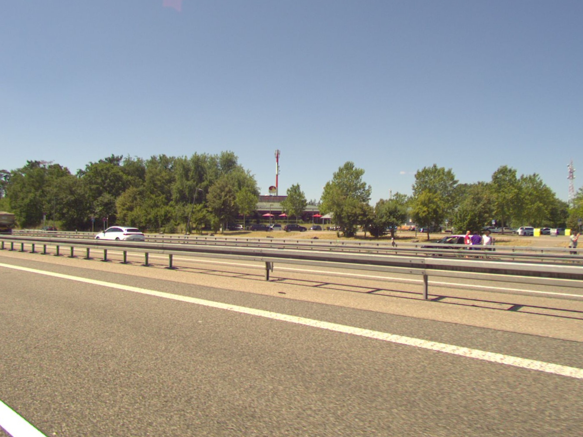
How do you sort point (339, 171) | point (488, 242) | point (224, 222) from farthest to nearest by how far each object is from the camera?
point (339, 171)
point (224, 222)
point (488, 242)

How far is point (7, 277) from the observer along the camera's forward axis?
1131cm

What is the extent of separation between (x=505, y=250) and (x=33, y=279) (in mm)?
22474

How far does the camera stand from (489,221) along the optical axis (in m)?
40.9

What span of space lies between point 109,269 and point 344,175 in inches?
2646

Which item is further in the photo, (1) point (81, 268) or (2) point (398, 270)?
(1) point (81, 268)

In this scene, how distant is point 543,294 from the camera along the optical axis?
32.1 ft

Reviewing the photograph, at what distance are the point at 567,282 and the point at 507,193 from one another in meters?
60.3

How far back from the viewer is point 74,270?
1318 cm

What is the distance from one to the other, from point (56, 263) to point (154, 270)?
467 cm

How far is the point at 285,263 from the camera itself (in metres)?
9.87

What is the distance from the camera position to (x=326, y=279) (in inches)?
460

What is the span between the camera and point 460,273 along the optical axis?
7.54 meters

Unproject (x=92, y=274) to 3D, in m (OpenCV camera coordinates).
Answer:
(-5.58, 1.54, 11.95)

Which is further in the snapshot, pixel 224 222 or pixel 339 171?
pixel 339 171

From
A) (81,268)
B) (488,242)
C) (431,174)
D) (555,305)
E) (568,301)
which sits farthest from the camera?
(431,174)

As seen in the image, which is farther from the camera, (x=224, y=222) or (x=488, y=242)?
(x=224, y=222)

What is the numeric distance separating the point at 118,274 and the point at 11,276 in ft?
9.57

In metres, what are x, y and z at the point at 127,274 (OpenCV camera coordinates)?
(-4.55, 1.52, 11.89)

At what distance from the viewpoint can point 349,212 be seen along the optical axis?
157ft

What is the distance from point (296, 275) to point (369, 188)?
223 feet

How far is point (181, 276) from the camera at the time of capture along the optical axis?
1186cm

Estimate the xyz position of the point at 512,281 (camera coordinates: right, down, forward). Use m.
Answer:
(3.46, 0.95, 7.04)
